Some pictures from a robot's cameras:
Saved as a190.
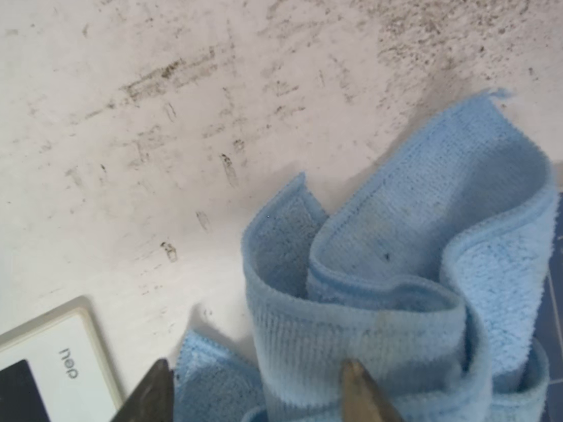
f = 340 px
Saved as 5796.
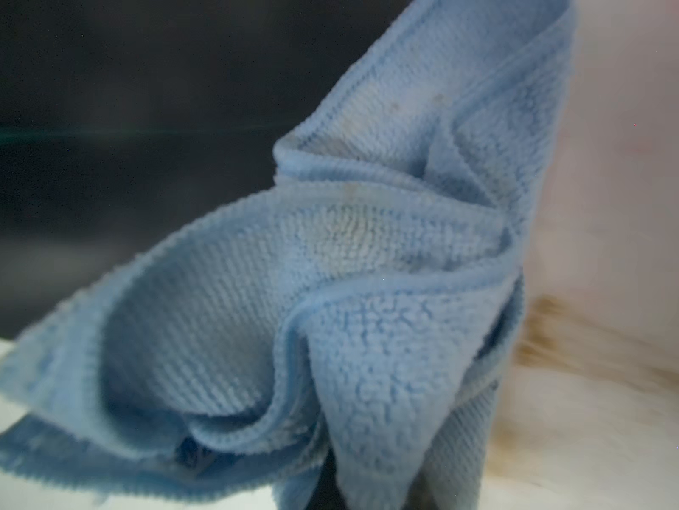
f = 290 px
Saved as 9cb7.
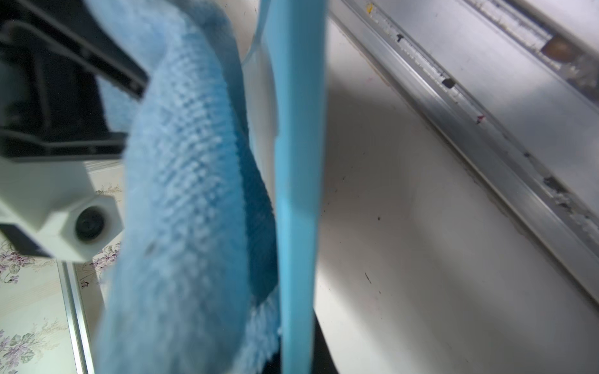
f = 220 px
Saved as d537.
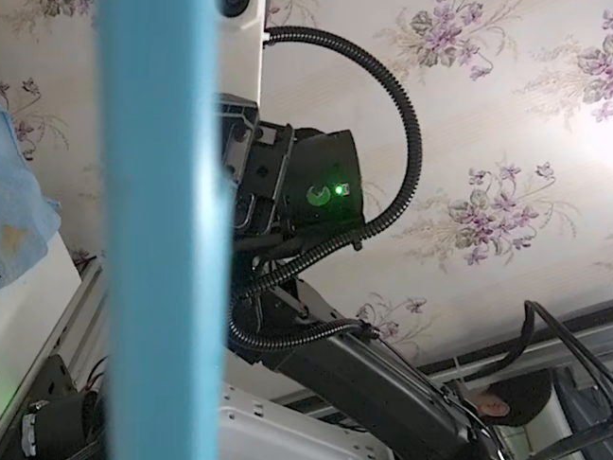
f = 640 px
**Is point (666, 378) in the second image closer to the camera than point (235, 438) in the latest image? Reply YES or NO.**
YES.

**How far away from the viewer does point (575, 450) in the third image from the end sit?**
3.9 in.

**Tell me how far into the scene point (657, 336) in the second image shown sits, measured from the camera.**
3.5 in.

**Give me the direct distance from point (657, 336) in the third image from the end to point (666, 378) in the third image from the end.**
0.6 in.

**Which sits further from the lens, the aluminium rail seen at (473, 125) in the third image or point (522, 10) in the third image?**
The aluminium rail seen at (473, 125) in the third image.

